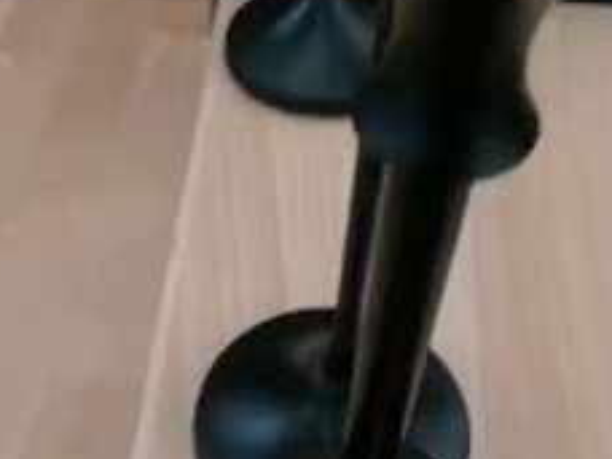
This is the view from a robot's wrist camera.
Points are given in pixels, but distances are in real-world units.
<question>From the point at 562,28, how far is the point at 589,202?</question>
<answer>90 mm</answer>
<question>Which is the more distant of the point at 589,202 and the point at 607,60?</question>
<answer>The point at 607,60</answer>
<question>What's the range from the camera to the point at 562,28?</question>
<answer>345 mm</answer>
